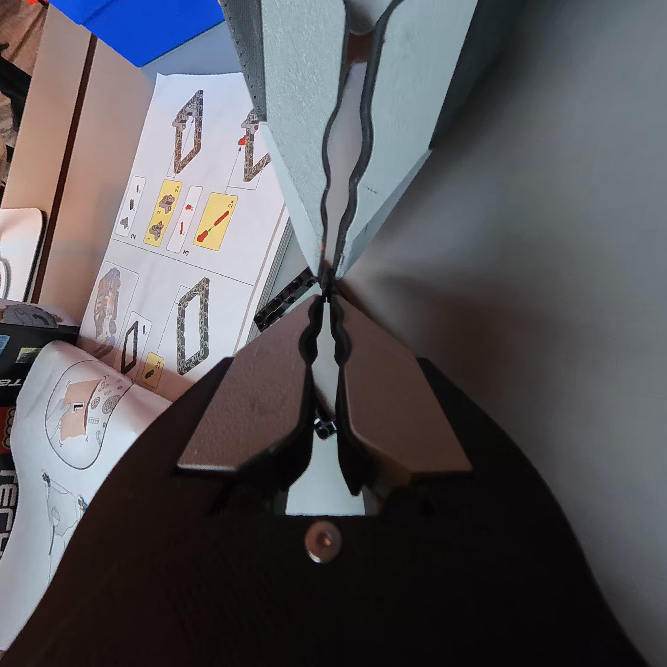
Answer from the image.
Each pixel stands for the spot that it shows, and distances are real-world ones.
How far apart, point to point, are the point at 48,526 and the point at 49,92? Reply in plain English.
The point at 48,526 and the point at 49,92 are 526mm apart.

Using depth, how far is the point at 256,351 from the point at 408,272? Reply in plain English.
The 3D distance between the point at 256,351 and the point at 408,272 comes to 99mm.

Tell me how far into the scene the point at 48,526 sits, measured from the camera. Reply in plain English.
In this image, the depth of the point at 48,526 is roughly 236mm.

